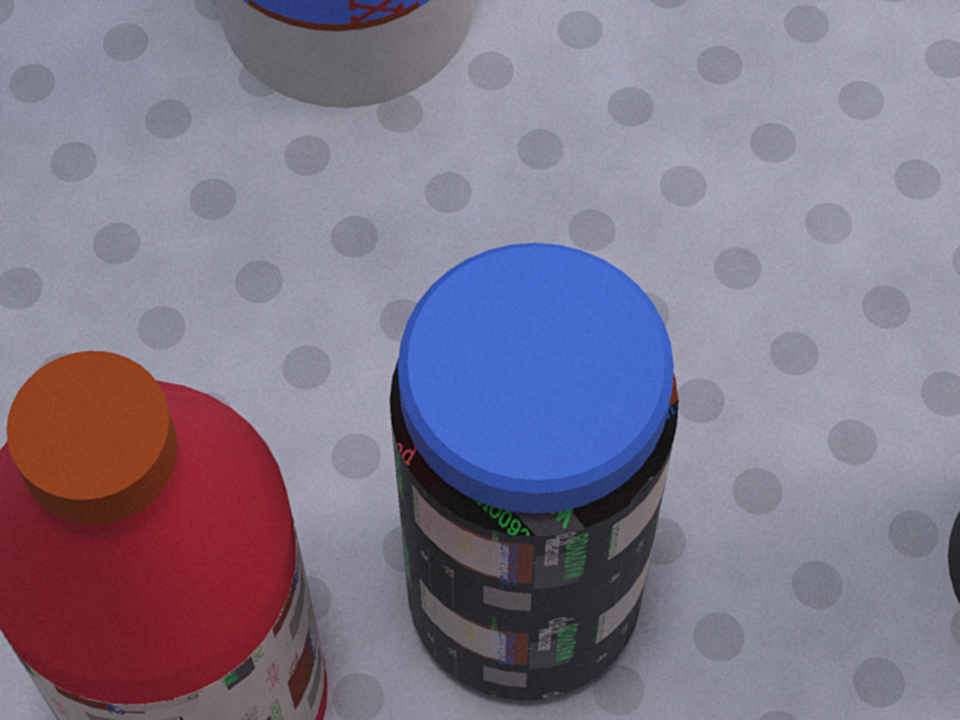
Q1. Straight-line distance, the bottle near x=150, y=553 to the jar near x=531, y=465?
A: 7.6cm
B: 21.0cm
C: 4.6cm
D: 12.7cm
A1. A

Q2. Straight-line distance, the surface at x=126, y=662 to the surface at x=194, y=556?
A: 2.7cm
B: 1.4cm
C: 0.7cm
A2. A

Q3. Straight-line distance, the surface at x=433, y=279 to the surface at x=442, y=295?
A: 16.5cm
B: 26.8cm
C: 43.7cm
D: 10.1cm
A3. A

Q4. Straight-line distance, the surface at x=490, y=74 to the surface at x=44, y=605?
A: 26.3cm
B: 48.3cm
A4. A

